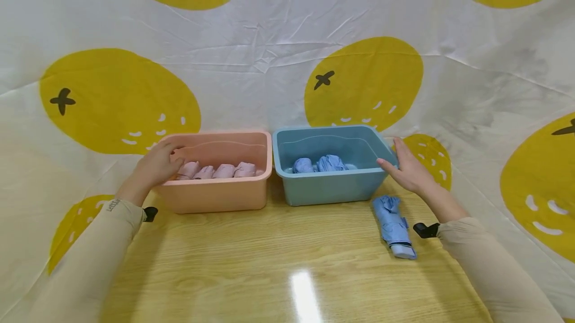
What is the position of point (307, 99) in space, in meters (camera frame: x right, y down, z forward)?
(0.054, -0.191, 0.586)

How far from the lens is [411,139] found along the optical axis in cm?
73.4

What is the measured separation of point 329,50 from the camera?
1.620ft

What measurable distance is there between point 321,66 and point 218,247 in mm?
573

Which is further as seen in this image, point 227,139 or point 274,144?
point 227,139

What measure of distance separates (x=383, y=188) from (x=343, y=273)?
1.041 feet

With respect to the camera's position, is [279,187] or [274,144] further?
[279,187]

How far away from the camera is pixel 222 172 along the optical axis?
67.9 centimetres

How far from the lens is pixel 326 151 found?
0.722 meters

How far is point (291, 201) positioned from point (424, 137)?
1.639 ft

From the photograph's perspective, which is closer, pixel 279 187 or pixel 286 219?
pixel 286 219

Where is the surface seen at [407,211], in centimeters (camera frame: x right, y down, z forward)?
(35.4, 16.6, 61.7)

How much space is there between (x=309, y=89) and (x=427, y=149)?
1.527 ft

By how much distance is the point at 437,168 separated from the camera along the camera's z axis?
26.47 inches

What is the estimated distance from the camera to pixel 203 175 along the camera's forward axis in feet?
2.165

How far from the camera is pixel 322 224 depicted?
0.580m

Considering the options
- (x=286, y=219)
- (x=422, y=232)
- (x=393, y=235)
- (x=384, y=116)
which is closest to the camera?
(x=422, y=232)

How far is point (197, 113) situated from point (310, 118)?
33.0 cm

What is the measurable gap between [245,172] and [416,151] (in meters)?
0.604

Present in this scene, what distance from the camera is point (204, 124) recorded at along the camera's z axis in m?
0.616

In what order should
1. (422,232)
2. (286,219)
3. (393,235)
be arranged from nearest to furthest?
(422,232) < (393,235) < (286,219)

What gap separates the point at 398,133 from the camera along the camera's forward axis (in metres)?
0.718

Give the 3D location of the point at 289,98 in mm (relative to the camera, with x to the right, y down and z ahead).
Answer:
(3, -192, 576)
